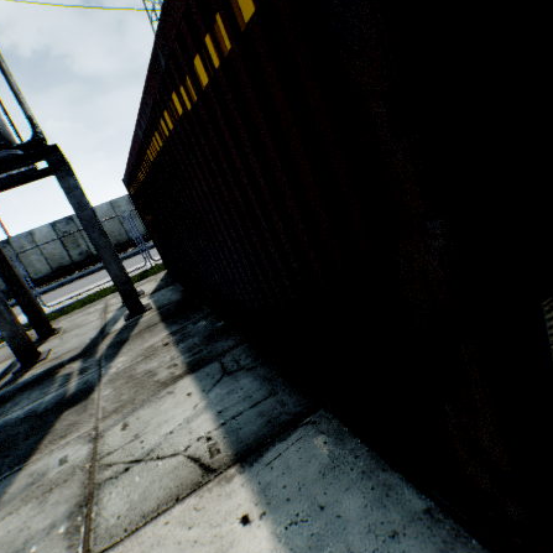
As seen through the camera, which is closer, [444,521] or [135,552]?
[444,521]

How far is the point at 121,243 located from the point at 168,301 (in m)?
20.3

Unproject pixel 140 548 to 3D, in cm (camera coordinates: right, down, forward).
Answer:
(-85, 172, 254)

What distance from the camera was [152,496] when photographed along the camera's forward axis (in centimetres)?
296

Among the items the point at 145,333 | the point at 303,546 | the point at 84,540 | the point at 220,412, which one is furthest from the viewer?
the point at 145,333

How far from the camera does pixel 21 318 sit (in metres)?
15.3

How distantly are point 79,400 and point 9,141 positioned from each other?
5553 millimetres

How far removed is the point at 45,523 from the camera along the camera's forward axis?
3.17 meters

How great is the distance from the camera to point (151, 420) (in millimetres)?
4057

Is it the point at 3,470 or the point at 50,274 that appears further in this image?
the point at 50,274

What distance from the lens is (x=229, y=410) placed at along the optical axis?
3.65m

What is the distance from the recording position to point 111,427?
13.9ft

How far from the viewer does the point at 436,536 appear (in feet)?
6.07

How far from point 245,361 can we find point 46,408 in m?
3.04

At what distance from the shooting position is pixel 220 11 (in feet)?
6.35

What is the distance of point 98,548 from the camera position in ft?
8.83

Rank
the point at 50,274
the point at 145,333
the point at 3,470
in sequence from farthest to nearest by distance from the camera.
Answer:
the point at 50,274
the point at 145,333
the point at 3,470

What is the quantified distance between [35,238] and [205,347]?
24543 millimetres

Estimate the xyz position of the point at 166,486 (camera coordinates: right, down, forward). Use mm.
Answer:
(-812, 1573, 2999)

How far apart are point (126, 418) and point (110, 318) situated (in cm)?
553

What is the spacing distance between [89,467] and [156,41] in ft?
11.9

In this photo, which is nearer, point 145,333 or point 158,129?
point 158,129

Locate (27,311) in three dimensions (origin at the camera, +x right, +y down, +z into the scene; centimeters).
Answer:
(-589, 84, 983)
